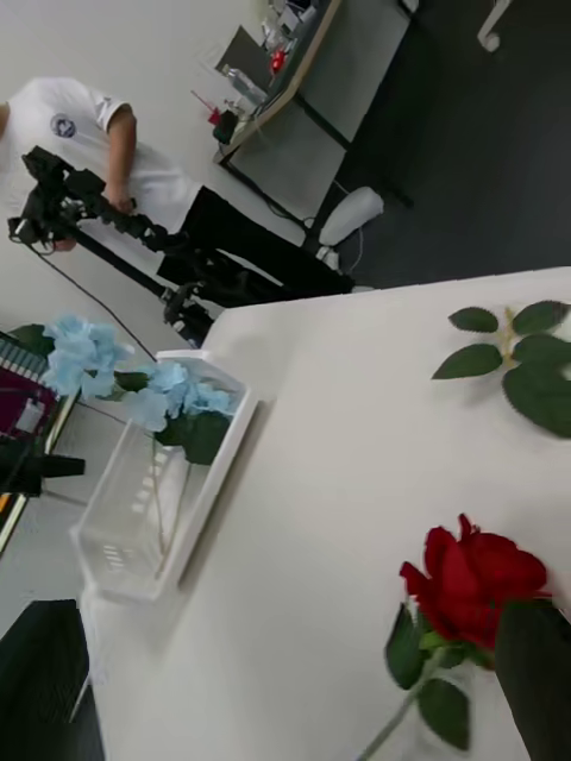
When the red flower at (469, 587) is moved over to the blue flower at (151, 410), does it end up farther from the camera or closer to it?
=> farther
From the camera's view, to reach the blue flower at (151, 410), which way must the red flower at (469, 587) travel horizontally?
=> left
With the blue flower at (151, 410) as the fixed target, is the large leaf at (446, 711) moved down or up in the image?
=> up
